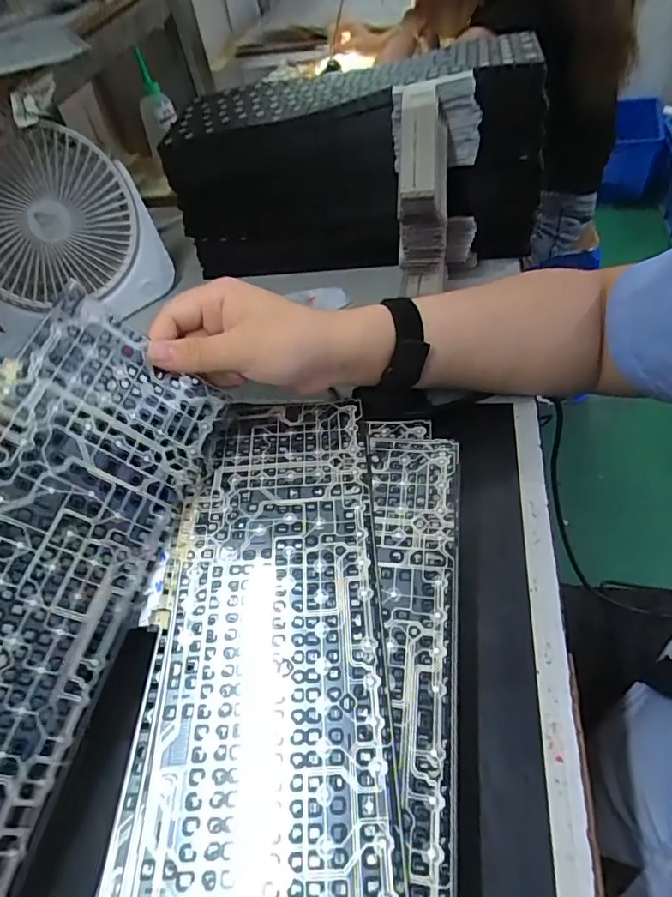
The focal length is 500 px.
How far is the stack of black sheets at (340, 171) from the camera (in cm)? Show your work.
Edges: (161, 162), (544, 139)
Physical size ≈ 40.0 cm
Apparent size = √((544 − 161)² + (162 − 139)²) = 384 px
Depth = focal length × physical size / apparent size = 500 × 40.0 / 384 = 52.1 cm
